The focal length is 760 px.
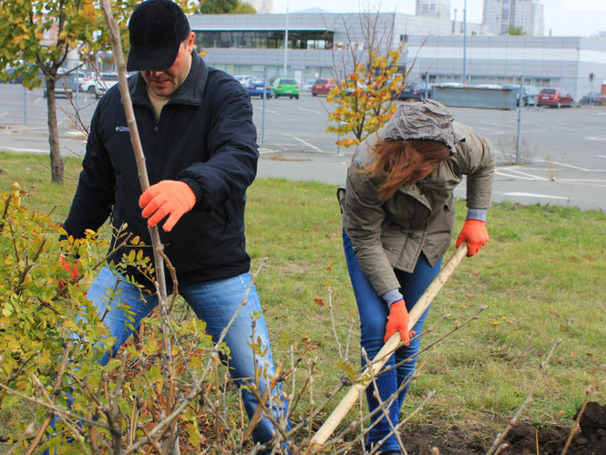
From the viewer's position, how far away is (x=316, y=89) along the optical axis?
45.0 metres

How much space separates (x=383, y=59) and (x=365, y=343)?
7.38m

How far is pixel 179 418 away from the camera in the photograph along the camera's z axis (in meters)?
1.85

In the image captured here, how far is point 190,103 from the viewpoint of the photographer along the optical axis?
269 cm

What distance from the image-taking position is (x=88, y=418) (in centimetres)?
150

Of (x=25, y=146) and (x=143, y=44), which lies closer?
(x=143, y=44)

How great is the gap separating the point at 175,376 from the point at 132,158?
1.12 meters

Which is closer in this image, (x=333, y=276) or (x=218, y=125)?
(x=218, y=125)

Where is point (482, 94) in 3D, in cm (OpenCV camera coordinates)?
(865, -641, 3731)

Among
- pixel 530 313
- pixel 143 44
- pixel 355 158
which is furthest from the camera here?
pixel 530 313

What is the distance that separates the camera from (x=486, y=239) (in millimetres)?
3621

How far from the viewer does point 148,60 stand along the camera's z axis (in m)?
2.51

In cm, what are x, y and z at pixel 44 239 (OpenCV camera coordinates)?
(-68, 3, 198)

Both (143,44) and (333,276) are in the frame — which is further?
(333,276)

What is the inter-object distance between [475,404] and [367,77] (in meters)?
7.09

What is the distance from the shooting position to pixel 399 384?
3654mm

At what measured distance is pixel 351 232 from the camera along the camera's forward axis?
3.22m

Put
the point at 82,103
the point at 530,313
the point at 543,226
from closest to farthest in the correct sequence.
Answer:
the point at 530,313, the point at 543,226, the point at 82,103

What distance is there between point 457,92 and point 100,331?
3754cm

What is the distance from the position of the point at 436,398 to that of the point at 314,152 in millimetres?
15592

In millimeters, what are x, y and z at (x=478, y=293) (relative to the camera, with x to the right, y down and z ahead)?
(1411, 528, 6169)

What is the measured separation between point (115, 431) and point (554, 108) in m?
44.8

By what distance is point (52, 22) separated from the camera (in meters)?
9.38
